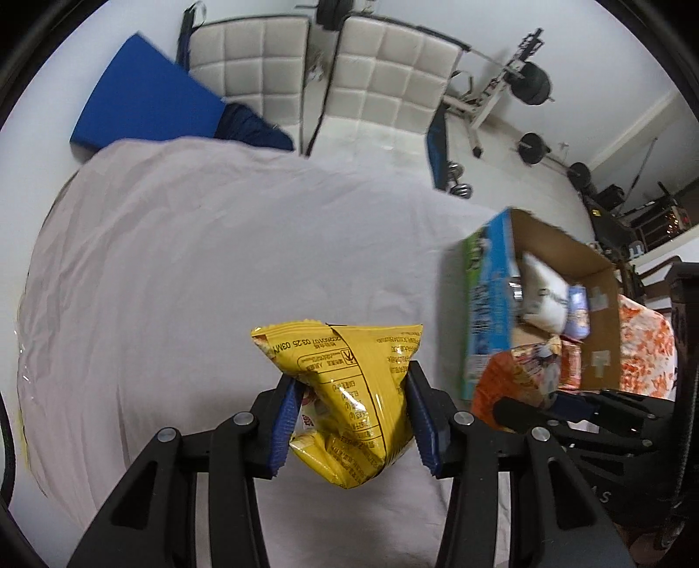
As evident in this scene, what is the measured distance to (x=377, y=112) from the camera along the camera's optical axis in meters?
0.808

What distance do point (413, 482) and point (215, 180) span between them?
513 mm

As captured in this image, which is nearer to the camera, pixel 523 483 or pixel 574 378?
pixel 523 483

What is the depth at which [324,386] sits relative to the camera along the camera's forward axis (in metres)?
0.089

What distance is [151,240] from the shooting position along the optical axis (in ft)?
0.977

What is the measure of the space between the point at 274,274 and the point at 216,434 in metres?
0.277

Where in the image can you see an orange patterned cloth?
(646, 349)

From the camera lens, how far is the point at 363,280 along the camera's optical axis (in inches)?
13.61

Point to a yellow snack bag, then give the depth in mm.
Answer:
(344, 393), 88 mm

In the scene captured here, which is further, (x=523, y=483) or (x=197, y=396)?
(x=197, y=396)

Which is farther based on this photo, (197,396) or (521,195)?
(521,195)

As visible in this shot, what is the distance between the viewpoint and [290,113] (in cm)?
74.5

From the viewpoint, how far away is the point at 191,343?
0.282 m

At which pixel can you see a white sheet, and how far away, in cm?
[218, 261], 31.4 cm

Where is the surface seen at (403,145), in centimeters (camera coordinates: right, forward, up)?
(19.0, 85.4, 54.6)

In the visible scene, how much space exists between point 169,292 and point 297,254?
0.179 m

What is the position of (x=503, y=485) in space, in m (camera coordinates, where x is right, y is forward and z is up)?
(0.221, 0.270, -0.275)

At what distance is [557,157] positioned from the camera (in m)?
1.806

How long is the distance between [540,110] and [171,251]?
2620 millimetres

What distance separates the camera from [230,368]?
0.286m
